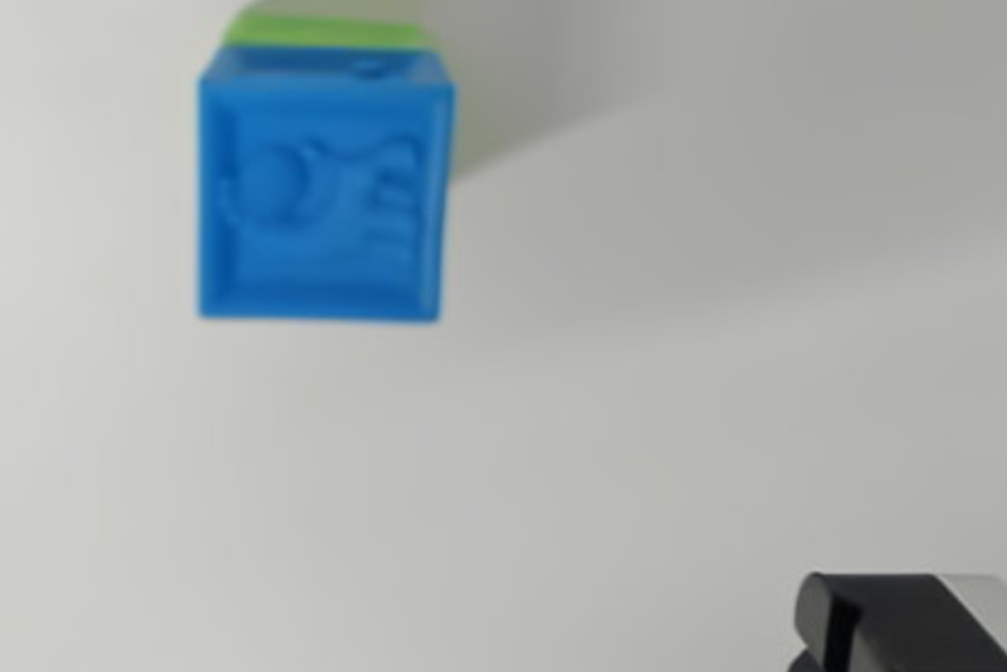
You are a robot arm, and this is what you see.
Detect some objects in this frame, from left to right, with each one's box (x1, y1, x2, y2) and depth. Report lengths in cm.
blue block: [200, 46, 455, 323], 26.6 cm
green block: [225, 12, 435, 51], 33.1 cm

